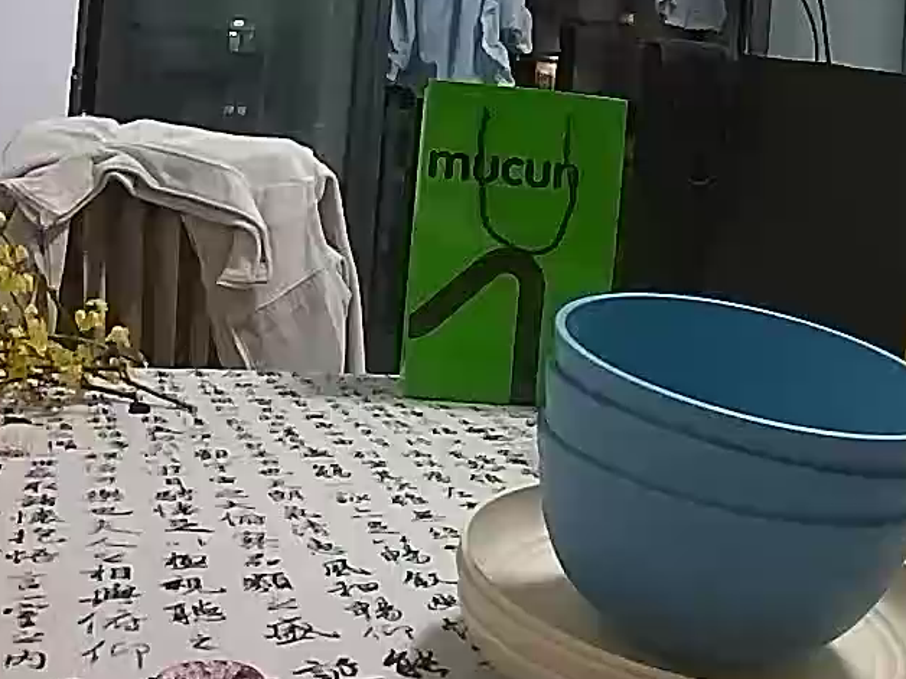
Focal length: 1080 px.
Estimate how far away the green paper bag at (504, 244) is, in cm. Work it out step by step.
Physical size ≈ 17.9 cm
Edge pixels: (409, 237), (613, 254)
Size in the image = sqrt((613 - 409)^2 + (254 - 237)^2) = 205 px
Distance = focal length * physical size / size in the image = 1080 * 17.9 / 205 = 94.3 cm
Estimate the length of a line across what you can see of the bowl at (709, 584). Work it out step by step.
Physical size ≈ 12.1 cm
Edge pixels: (548, 529), (876, 601)
Size in the image = sqrt((876 - 548)^2 + (601 - 529)^2) = 336 px
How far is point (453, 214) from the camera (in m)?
0.911
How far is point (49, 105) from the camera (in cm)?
203.4
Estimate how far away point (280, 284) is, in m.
1.562
